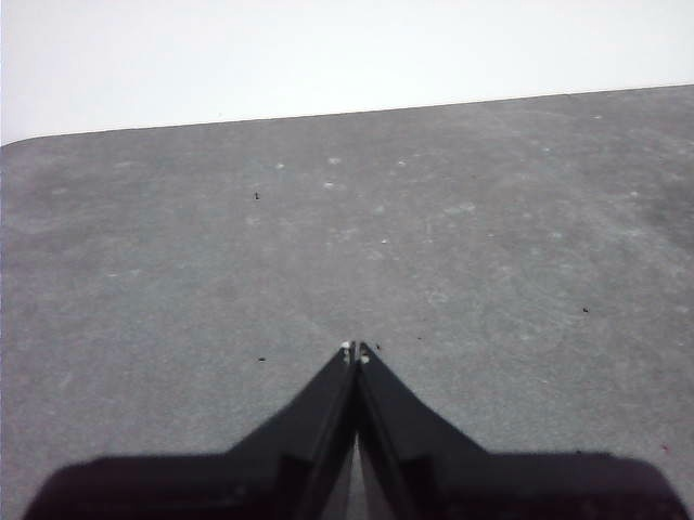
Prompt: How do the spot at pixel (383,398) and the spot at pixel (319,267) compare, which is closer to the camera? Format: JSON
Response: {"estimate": "spot at pixel (383,398)"}

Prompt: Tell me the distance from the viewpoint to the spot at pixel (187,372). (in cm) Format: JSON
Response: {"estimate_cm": 30.0}

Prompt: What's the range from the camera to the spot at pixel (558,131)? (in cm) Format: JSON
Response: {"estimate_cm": 66.3}

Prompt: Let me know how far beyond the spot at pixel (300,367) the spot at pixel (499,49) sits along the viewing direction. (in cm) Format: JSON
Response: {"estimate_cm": 45.5}

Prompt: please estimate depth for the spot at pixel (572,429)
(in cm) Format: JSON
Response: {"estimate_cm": 25.8}

